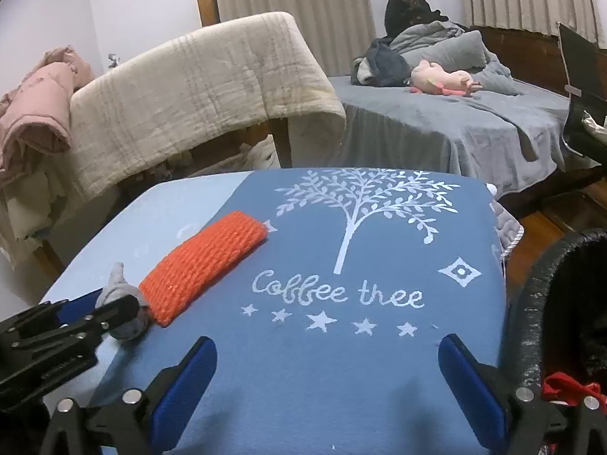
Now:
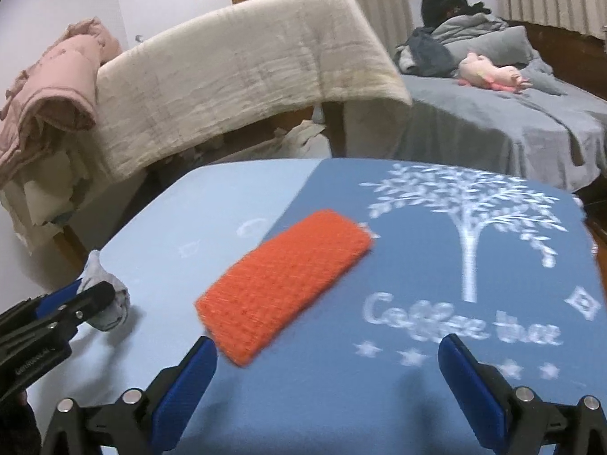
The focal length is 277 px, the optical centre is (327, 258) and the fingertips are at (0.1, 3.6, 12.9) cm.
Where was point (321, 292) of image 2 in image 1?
[222, 271]
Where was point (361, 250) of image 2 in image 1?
[255, 239]
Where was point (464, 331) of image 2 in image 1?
[328, 296]
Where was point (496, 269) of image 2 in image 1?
[370, 247]
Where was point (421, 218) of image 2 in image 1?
[319, 213]
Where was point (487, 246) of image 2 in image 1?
[369, 230]
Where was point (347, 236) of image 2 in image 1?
[247, 230]
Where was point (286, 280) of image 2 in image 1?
[196, 263]
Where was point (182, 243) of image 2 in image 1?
[136, 247]
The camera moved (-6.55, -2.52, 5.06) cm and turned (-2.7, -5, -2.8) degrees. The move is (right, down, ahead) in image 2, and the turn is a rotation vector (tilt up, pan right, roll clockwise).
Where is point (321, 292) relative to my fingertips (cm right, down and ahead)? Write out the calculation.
Same point in image 1: (222, 271)
Lens distortion: too large to triangulate
Depth by eye ~ 18.7 cm
Right of the camera = (x - centre x) * depth / focal length = (321 - 327) * 18.7 / 277 = -0.4 cm
Down from the camera = (y - centre y) * depth / focal length = (292 - 258) * 18.7 / 277 = 2.3 cm
Offset = (right, down, depth) - fingertips = (-0.4, 2.3, 18.7) - (0.1, 3.6, 12.9) = (-0.5, -1.3, 5.8) cm
Is that point where the fingertips would close? no
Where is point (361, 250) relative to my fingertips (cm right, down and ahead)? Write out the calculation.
Same point in image 1: (255, 239)
Lens distortion: small
Corrected for the turn = (255, 239) rotated by (2.7, 5, 2.8) degrees = (281, 223)
Disparity in x = 281 - 361 = -80 px
Pixels from centre = 281 - 327 = -46 px
Depth = (focal length * move right - pixels from centre * move ahead) / disparity = (277 * (-6.55) - (-46) * 5.06) / (-80) = (-1814.35 - (-232.76)) / (-80) = -1581.59 / (-80) = 19.8 cm
Right of the camera = (x - centre x) * depth / focal length = (361 - 327) * 19.8 / 277 = 2.4 cm
Down from the camera = (y - centre y) * depth / focal length = (250 - 258) * 19.8 / 277 = -0.6 cm
Offset = (right, down, depth) - fingertips = (2.4, -0.6, 19.8) - (0.1, 3.6, 12.9) = (2.3, -4.2, 6.9) cm
Is that point where the fingertips would close? no
